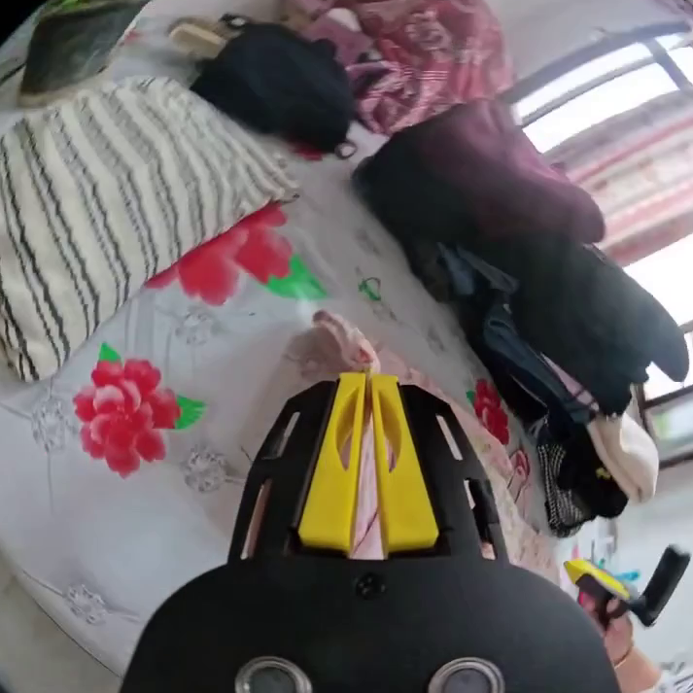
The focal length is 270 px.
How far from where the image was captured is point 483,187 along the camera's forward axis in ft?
1.070

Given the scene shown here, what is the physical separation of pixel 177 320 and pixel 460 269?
418 mm

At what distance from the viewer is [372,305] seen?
1.176 ft

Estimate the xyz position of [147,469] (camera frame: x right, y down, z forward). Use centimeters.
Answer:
(-14.1, 8.0, 14.8)

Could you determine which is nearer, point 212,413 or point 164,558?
point 164,558

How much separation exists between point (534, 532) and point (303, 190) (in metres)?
0.737

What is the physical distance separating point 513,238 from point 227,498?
0.469 meters

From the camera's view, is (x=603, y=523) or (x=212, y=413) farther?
(x=603, y=523)

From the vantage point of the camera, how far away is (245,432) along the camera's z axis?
20.3 cm

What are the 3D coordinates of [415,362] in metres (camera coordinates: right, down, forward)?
(0.096, 0.021, 0.370)

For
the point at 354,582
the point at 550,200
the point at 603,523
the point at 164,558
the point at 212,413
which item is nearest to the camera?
the point at 354,582

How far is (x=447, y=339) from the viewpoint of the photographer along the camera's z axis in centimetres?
45.0

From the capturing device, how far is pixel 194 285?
22.2cm

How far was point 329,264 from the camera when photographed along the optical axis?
33.6cm

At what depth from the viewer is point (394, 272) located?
423mm

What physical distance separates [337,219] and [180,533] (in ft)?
1.350

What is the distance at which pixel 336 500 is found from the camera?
66 mm

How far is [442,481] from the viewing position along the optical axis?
0.068m

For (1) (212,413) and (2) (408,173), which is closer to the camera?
(1) (212,413)

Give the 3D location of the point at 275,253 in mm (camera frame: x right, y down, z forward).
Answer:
(-79, -103, 289)

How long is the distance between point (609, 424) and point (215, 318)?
2.226 feet

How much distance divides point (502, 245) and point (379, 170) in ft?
0.766

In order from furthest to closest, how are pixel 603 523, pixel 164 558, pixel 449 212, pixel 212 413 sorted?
pixel 603 523
pixel 449 212
pixel 212 413
pixel 164 558
